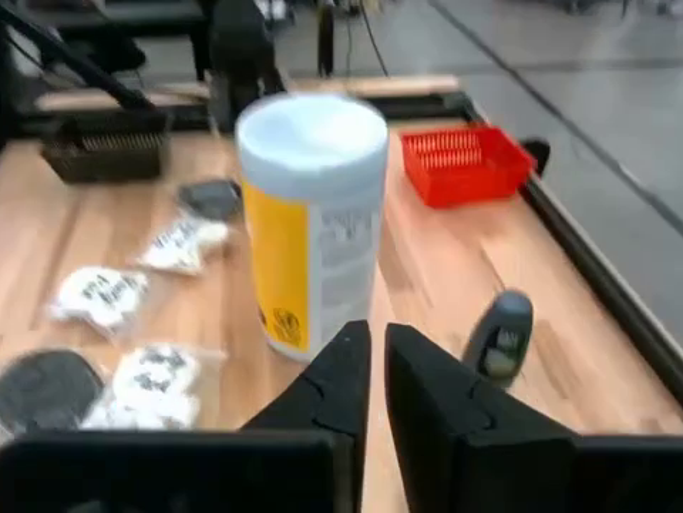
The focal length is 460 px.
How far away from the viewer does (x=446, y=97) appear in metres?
0.814

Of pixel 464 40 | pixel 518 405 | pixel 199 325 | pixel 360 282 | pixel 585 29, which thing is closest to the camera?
pixel 518 405

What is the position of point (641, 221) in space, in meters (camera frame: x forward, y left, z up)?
(2.057, -1.329, 0.155)

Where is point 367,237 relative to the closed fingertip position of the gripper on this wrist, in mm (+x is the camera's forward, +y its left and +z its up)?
(234, -11, 33)

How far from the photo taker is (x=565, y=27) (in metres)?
3.965

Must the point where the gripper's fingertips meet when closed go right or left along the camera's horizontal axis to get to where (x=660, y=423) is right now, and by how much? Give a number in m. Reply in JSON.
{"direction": "right", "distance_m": 0.269}

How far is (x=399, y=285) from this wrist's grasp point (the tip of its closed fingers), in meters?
0.401

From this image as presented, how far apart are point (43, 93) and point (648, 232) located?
7.259 feet

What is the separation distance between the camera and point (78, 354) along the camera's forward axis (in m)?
0.422

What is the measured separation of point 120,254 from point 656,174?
2.635 meters

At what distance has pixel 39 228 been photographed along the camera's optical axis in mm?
543

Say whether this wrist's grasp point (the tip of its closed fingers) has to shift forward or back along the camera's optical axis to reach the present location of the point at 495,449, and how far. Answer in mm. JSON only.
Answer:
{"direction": "back", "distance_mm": 58}

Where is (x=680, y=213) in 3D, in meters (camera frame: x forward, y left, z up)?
(2.115, -1.548, 0.198)

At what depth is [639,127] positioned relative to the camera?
2714mm

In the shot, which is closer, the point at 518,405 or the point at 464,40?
the point at 518,405

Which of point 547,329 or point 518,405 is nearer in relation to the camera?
point 518,405

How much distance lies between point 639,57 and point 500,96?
1483 millimetres

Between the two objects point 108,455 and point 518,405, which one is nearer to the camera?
point 108,455

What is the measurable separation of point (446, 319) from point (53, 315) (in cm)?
39.5

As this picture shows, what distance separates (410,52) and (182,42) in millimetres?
2741

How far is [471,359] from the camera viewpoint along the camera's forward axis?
37.7cm

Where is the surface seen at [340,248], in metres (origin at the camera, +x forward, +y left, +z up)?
(0.334, 0.001, 0.006)

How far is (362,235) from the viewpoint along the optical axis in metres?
0.337

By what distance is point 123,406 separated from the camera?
1.188ft

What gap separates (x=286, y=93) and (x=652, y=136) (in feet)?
8.754

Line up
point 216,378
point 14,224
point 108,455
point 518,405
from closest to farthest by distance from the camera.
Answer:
point 108,455 → point 518,405 → point 216,378 → point 14,224

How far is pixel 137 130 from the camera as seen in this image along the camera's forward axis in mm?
670
